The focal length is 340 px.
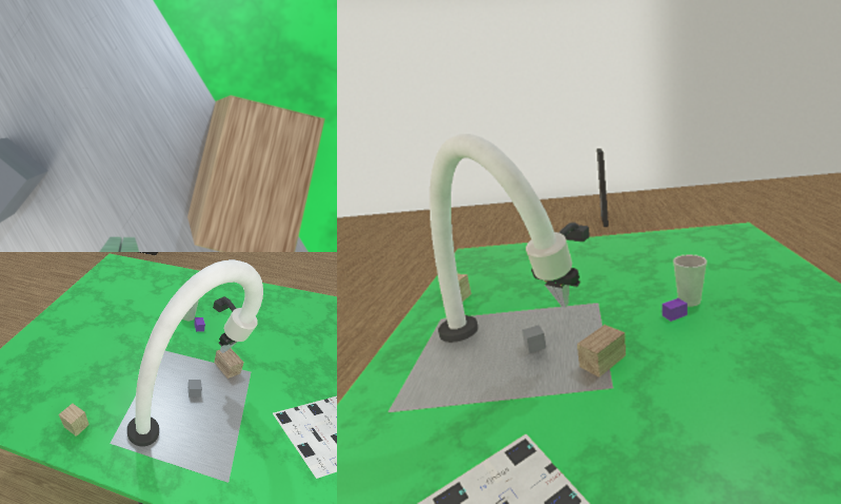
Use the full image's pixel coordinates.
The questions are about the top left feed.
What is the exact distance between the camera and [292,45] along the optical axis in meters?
0.244

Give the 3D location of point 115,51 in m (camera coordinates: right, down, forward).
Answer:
(-0.039, -0.054, 0.241)

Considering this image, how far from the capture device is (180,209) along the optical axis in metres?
0.244

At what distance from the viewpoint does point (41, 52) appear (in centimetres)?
24.1

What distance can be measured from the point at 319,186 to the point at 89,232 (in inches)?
6.47

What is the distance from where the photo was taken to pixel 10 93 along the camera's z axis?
24.1cm

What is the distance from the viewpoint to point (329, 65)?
24.4cm

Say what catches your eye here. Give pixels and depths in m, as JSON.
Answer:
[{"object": "block", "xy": [254, 180], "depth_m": 0.187}]

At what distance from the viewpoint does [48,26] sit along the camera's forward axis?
0.789ft

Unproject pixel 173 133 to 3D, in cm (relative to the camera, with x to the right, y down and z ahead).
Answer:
(0.3, 0.5, 24.3)

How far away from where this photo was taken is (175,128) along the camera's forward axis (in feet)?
0.797

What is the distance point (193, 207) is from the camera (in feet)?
0.745
